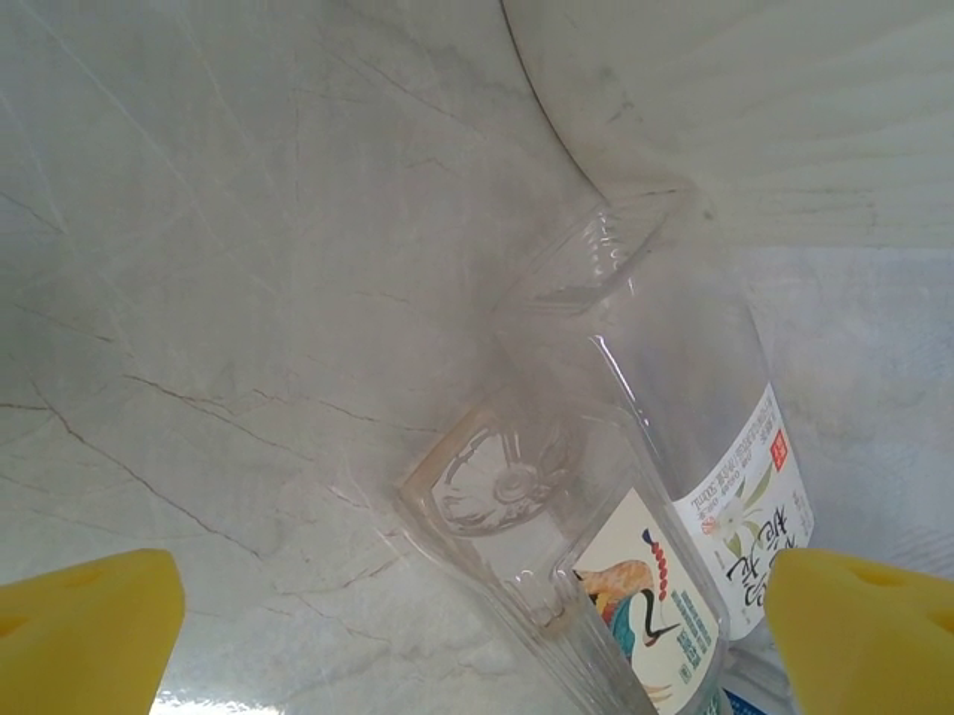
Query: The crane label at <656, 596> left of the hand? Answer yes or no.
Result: No.
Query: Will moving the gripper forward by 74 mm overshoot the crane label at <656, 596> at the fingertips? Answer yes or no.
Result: Yes.
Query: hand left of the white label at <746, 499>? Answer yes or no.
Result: Yes.
